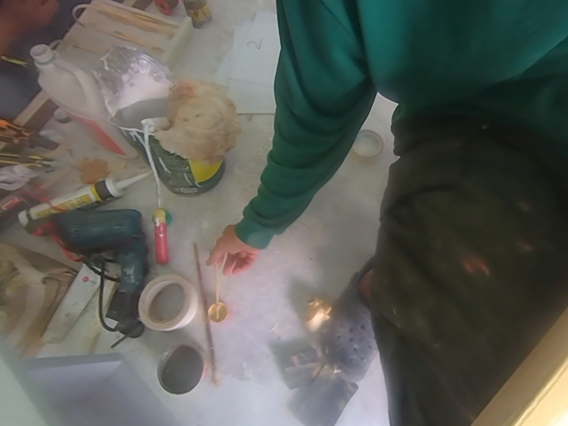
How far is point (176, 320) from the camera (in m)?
0.597
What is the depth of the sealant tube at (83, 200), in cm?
71.4
